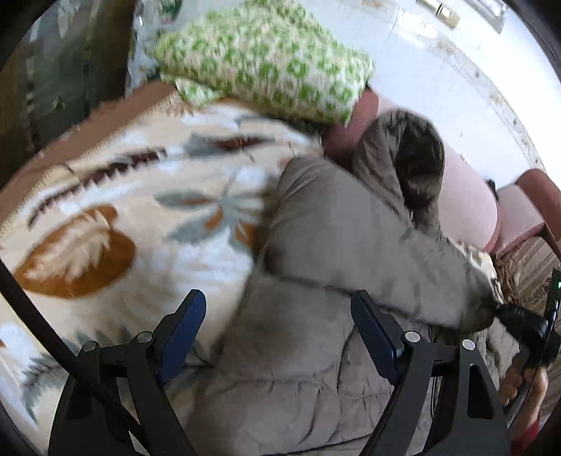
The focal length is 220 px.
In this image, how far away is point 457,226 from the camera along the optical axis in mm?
515

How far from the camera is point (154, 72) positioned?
1.724 feet

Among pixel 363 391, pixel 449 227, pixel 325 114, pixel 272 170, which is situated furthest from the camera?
pixel 449 227

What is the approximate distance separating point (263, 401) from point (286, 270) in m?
0.114

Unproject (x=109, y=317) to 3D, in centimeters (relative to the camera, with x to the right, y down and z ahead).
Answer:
(-14.2, 7.0, 12.9)

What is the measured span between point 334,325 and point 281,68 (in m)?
0.438

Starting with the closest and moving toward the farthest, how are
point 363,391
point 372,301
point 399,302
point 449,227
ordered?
point 372,301
point 363,391
point 399,302
point 449,227

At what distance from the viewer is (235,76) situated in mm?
361

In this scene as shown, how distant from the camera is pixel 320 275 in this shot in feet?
0.616

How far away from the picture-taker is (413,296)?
0.208 m

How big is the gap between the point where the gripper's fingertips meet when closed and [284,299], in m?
0.050

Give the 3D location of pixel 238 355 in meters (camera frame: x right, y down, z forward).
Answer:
(-0.030, 0.088, 0.138)

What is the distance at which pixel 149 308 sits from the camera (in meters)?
0.150

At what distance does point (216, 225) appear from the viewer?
0.780ft

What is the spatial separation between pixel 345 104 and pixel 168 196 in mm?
352

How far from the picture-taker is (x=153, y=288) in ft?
0.534

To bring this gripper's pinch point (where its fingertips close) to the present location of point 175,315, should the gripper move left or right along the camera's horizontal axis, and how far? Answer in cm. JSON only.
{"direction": "left", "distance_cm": 4.5}

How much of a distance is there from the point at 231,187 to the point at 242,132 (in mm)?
159

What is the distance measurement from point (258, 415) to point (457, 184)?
0.713 m

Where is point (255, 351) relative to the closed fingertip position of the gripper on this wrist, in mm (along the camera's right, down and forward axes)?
(-17, 52, 11)

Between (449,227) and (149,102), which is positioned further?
(449,227)

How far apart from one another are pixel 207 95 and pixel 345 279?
0.471m

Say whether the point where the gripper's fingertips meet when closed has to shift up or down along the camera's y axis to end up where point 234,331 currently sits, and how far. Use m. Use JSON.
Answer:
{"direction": "down", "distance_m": 0.043}

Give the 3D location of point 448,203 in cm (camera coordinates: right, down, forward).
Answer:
(49.9, -9.0, 48.9)

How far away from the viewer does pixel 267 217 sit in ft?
0.909

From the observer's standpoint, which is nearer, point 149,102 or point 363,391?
point 363,391
